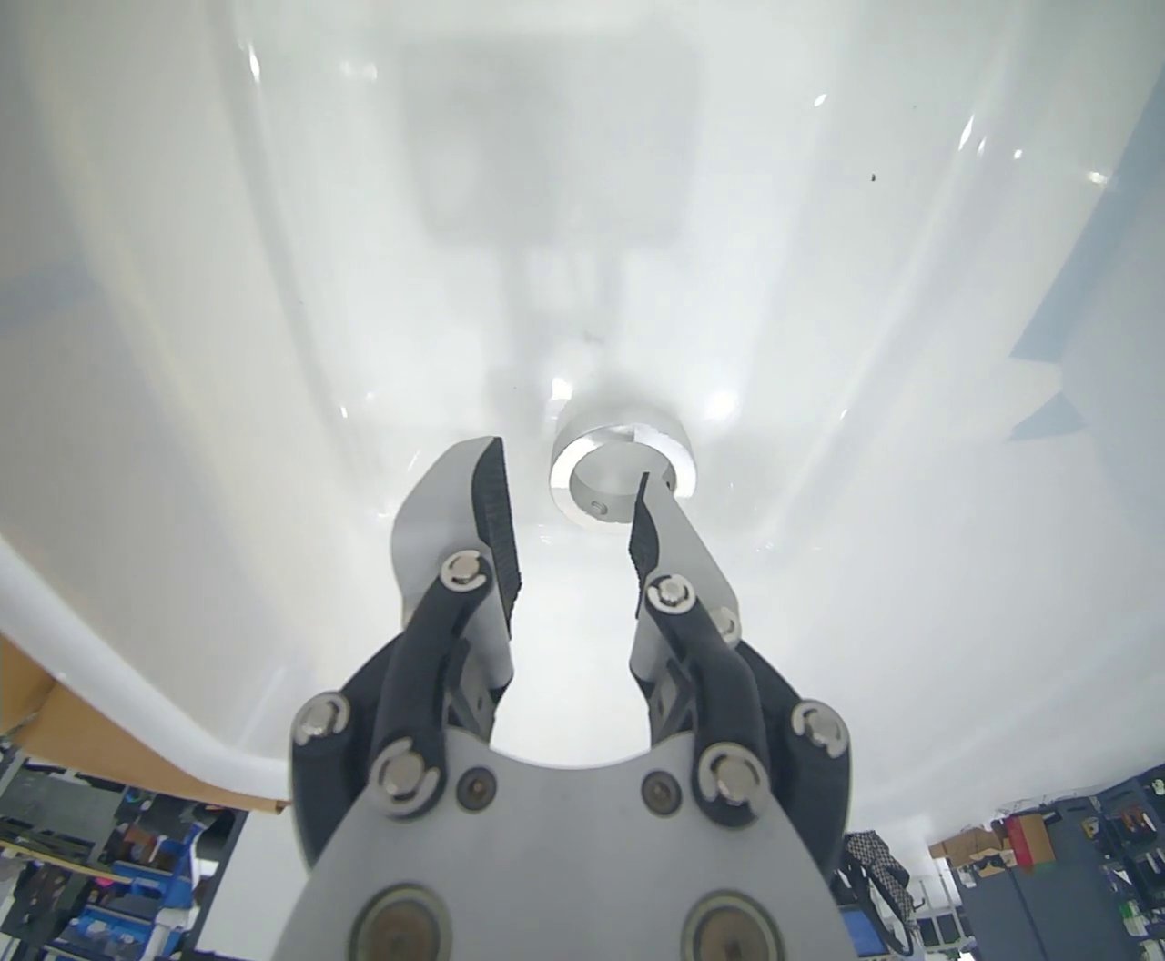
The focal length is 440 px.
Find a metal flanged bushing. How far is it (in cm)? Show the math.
Location: (604, 449)
Edges: (550, 481), (690, 445)
Apparent size = √((690 - 550)² + (481 - 445)²) = 145 px
Real size ≈ 4.6 cm
Depth = focal length × real size / apparent size = 440 × 4.6 / 145 = 14.0 cm
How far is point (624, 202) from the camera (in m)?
0.10
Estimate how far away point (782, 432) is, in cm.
14.3
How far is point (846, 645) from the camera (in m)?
0.23
